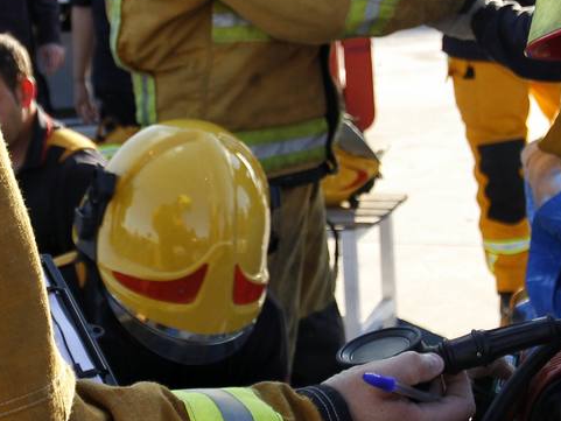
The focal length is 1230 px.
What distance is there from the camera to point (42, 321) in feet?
4.13

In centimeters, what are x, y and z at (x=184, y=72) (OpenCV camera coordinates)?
(-28, -41, 363)

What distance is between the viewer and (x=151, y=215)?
9.38ft

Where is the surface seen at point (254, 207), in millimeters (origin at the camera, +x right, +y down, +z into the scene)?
(-64, -9, 2989)

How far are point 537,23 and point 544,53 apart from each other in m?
0.08

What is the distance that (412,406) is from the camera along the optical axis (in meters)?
1.71

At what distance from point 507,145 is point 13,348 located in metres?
4.65

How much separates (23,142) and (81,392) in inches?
90.0

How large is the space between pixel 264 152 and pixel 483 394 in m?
1.74

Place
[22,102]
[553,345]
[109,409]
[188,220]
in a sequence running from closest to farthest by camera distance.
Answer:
[109,409]
[553,345]
[188,220]
[22,102]

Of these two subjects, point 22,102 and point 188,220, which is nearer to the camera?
point 188,220

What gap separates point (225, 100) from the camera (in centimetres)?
362

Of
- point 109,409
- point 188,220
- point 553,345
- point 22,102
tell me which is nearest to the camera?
point 109,409

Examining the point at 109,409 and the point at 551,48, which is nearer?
the point at 109,409

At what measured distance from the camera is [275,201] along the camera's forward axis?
11.5 ft

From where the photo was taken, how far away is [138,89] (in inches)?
151

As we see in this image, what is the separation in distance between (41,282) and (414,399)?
673 millimetres

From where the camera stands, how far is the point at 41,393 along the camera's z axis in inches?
49.3

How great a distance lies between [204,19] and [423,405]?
208 cm

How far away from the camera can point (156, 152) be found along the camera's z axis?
294 centimetres

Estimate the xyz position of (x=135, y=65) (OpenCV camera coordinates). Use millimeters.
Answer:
(-439, -439, 3694)

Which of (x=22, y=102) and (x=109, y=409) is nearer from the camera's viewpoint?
(x=109, y=409)

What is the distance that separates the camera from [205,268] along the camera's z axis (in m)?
2.84
